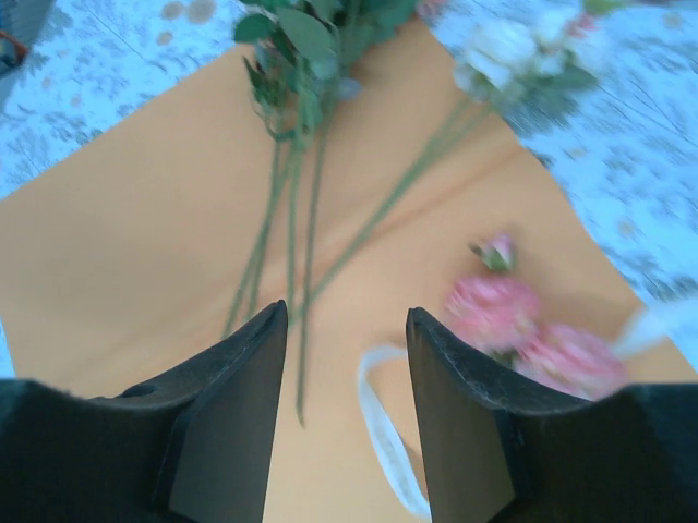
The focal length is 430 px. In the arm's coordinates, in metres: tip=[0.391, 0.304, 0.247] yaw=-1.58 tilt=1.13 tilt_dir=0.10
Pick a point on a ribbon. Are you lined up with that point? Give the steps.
Ribbon: at (656, 321)
Spot straight below the gripper: (410, 347)
Offset right in the picture ~ 0.195 m
Offset up in the picture ~ 0.018 m
Picture right, in the arm's axes = (cos(yaw), sin(yaw)) = (cos(-1.58), sin(-1.58)) = (-0.009, -1.000)
Picture up, in the arm's axes = (-sin(yaw), cos(yaw)) = (1.000, -0.009)
Move = offset right * picture right + offset up * picture up = 0.195 * (-0.009, -1.000) + 0.018 * (1.000, -0.009) = (0.016, -0.195) m
New position = tip + move = (0.391, 0.304) + (0.016, -0.195) = (0.407, 0.109) m
Length of the move = sqrt(0.016**2 + (-0.195)**2) = 0.196 m
Lined up (within 0.02 m)? 0.196 >= 0.02, so no
